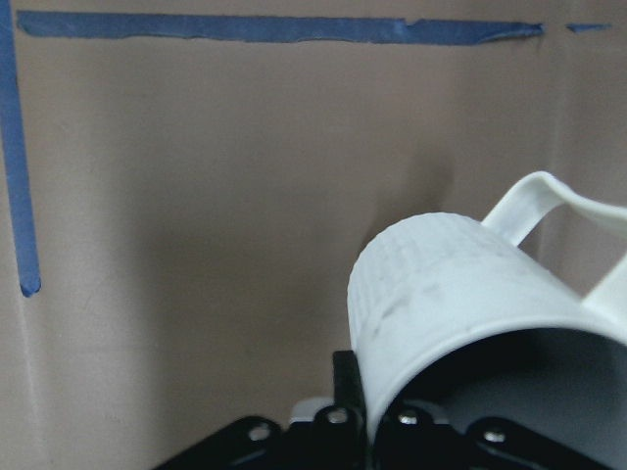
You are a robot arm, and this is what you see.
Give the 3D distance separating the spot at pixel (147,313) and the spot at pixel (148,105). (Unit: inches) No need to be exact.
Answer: 4 in
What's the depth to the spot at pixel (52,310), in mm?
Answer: 209 mm
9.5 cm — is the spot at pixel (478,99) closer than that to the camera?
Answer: No
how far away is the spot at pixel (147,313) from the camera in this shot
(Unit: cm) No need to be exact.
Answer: 21 cm
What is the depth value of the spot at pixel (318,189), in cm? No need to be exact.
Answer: 20 cm
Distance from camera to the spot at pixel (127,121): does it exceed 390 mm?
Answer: No
